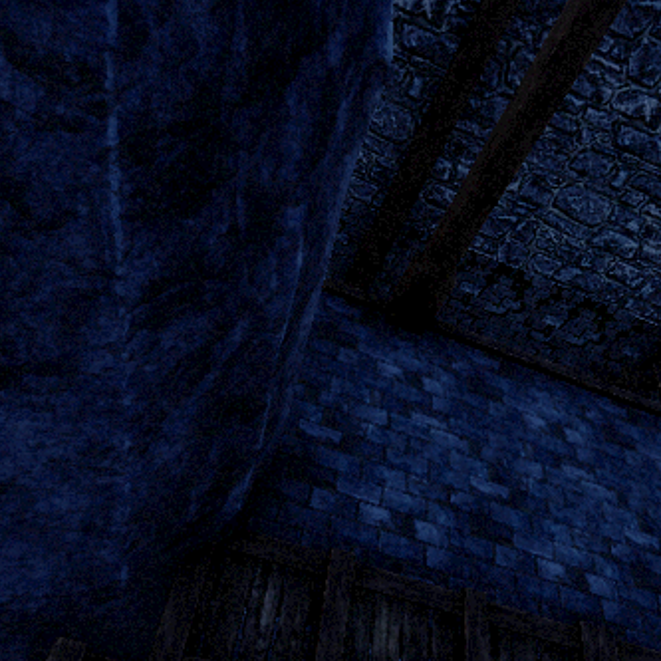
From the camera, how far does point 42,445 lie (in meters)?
2.97

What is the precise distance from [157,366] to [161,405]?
0.80 ft

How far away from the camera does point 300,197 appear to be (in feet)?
10.8

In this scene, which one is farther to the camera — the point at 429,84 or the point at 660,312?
the point at 660,312

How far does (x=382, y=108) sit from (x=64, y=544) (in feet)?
22.1

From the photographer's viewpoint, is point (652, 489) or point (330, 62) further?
point (652, 489)

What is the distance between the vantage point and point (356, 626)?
3980mm

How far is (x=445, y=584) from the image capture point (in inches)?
174

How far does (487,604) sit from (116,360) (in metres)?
3.12

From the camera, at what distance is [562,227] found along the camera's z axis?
909 centimetres

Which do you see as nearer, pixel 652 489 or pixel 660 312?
pixel 652 489

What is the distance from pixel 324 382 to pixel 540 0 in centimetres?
515

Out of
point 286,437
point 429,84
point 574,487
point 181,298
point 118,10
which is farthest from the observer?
point 429,84

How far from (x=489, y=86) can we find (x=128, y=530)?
6.84 metres

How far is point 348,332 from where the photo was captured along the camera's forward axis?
19.3 ft

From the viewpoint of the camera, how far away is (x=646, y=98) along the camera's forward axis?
7771 millimetres

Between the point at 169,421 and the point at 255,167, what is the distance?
1.34m

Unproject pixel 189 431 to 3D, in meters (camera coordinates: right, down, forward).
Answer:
(-0.75, 0.55, 3.41)

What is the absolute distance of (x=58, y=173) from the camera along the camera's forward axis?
2.44 metres

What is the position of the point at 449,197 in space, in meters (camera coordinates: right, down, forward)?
(1.69, -1.85, 9.04)

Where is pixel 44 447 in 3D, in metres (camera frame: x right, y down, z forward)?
(-1.33, 0.55, 2.98)

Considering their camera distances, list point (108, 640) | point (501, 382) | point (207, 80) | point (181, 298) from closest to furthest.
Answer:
point (207, 80), point (181, 298), point (108, 640), point (501, 382)

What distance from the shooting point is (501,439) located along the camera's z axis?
559cm
